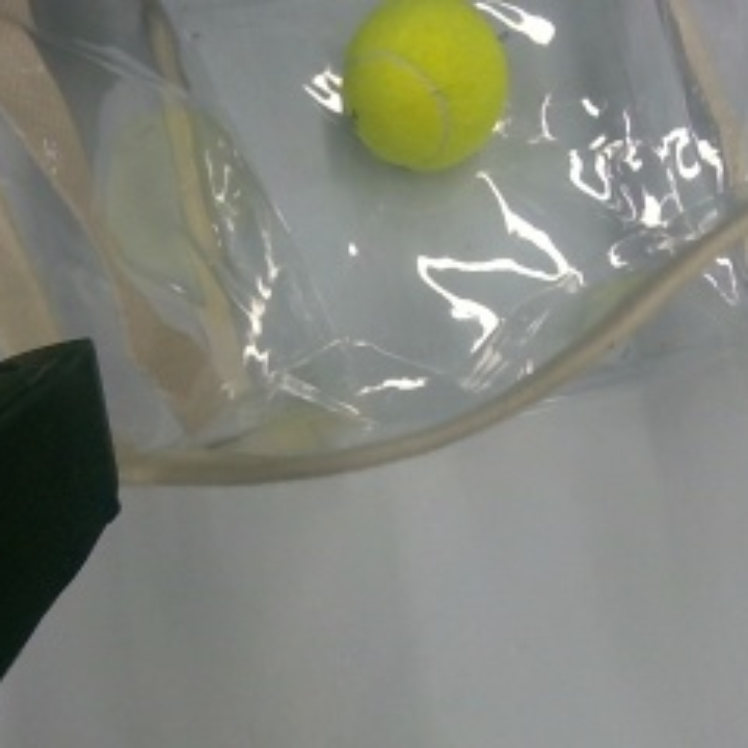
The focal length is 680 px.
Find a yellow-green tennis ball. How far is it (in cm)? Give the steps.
Position in the image: (425, 57)
Endpoints: (344, 85), (506, 85)
Span in the image = 506 - 344 = 162 px
Actual span ≈ 6.3 cm
Depth = focal length * actual span / span in the image = 680 * 6.3 / 162 = 26.4 cm
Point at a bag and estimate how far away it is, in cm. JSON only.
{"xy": [331, 303], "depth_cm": 30.0}
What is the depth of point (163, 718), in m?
0.269
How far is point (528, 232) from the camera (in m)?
0.309
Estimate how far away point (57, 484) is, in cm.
7.5
